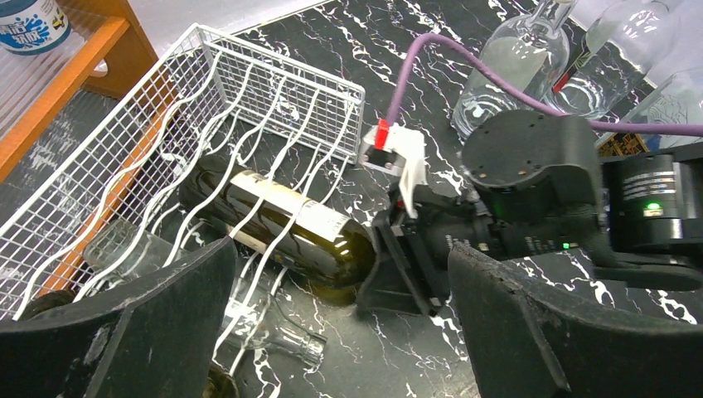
Viewed upside down, would the blue bottle at 35,26 look higher in the photo than the labelled dark bottle at 326,248? Return JSON.
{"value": "no"}
If the next step is backing off from the blue bottle at 35,26, which way, right or left in the camera image, should the gripper head? Return JSON.
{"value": "right"}
If a tool sits on the left side of the blue bottle at 35,26 in the camera's view and pushes it sideways, will the blue bottle at 35,26 move away from the gripper? Return JSON.
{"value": "no"}
